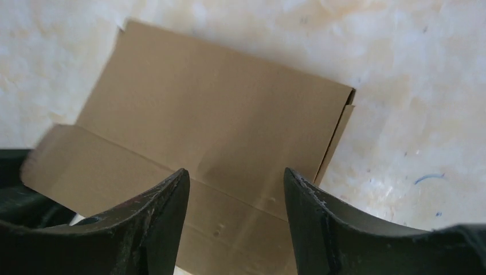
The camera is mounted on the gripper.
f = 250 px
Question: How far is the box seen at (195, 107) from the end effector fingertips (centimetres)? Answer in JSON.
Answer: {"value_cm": 6.0}

